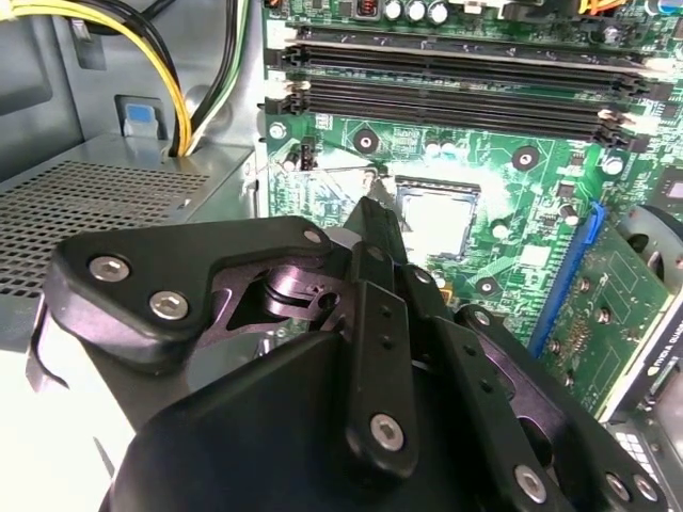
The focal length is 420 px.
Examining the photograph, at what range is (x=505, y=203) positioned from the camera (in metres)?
0.210

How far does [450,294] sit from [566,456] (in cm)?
15.2

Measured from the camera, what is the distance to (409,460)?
0.200 feet

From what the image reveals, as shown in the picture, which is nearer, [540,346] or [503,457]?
[503,457]

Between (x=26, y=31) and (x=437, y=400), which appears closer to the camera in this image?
(x=437, y=400)

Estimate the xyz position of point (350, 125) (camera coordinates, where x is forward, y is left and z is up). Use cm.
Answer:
(20.1, -0.5, 6.1)

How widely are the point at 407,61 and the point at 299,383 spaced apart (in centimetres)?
15.0

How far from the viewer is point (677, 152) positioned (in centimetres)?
18.5

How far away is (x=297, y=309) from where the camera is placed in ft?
0.372

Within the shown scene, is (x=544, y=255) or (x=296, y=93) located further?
(x=544, y=255)

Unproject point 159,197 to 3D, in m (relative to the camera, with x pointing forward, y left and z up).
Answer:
(0.170, 0.073, 0.023)

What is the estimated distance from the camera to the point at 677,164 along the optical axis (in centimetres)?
18.8

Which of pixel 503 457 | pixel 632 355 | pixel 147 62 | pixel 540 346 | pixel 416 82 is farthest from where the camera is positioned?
pixel 540 346

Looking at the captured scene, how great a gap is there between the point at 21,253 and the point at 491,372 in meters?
0.142

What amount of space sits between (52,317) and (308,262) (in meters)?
0.057

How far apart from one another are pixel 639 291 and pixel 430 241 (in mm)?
94

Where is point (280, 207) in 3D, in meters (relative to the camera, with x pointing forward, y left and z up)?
(0.230, 0.033, 0.025)

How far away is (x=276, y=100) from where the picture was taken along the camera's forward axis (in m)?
0.181

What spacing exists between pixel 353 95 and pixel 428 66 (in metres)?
0.034

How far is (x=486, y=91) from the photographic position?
0.600 feet

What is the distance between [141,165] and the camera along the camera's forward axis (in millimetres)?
195

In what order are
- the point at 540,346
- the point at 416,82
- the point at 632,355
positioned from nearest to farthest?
1. the point at 632,355
2. the point at 416,82
3. the point at 540,346

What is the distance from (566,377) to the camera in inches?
8.05
